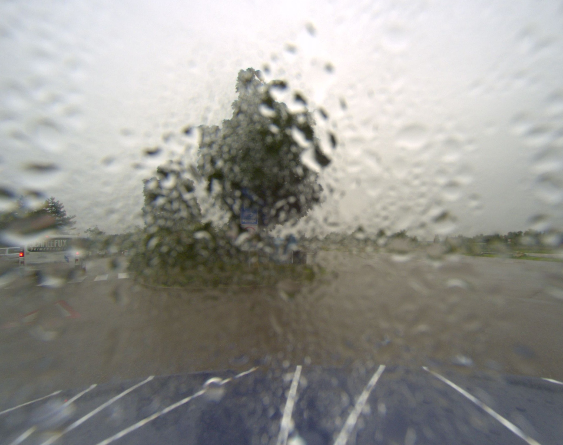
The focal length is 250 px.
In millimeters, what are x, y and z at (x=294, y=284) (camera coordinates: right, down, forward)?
(485, 2130, 8271)

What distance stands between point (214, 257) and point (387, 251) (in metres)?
36.6

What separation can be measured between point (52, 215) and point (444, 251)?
71454 millimetres

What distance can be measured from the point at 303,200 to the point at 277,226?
1.43m

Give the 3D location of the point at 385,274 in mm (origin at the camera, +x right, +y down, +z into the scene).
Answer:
(5049, 2492, 11388)

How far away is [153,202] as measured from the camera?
16.4 meters

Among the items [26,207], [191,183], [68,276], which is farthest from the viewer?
[26,207]

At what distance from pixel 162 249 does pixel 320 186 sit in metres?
7.12

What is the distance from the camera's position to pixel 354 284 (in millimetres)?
8598

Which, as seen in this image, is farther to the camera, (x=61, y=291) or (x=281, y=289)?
(x=61, y=291)

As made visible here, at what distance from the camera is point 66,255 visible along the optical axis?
11.5 metres

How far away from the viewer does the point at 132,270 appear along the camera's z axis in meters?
15.1

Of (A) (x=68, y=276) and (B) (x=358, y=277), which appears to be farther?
(A) (x=68, y=276)

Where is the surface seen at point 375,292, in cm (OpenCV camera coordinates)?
(295, 216, 731)

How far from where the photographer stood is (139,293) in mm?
8224

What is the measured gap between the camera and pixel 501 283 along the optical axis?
8182 mm

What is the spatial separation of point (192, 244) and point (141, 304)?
17.4 feet

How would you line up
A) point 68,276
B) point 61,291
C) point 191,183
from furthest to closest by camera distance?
point 191,183 > point 68,276 > point 61,291

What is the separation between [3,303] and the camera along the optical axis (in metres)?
7.44

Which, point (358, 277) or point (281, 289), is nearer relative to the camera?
point (281, 289)

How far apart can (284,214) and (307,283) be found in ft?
9.11

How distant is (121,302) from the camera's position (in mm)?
7150

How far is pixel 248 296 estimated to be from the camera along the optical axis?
7193 millimetres
